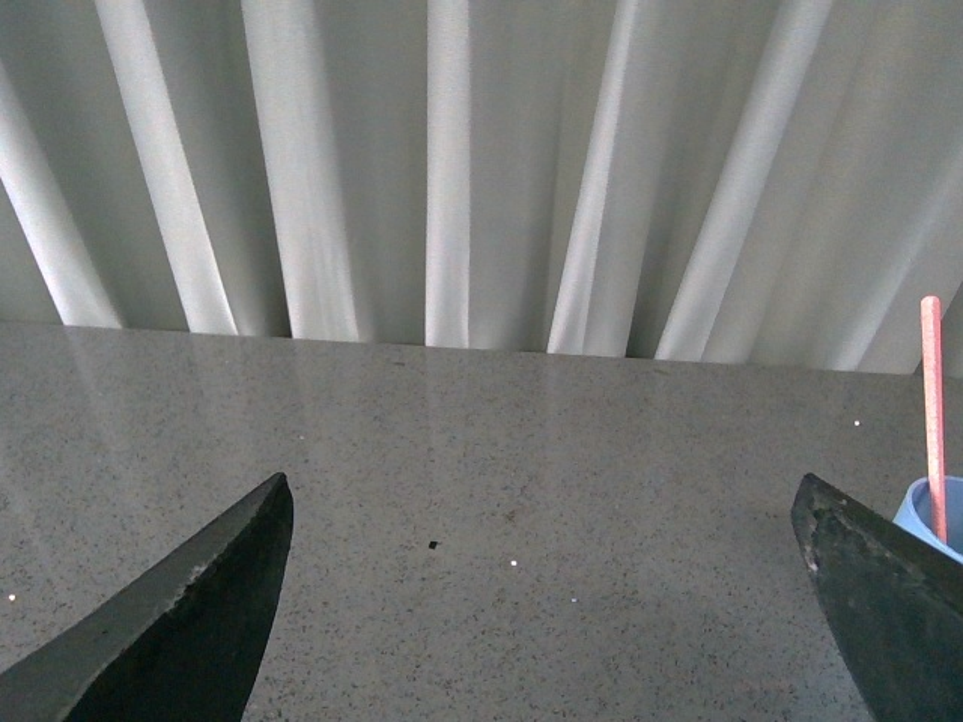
### fingertips—the blue cup distance? Give it in cm. No need to be exact.
33

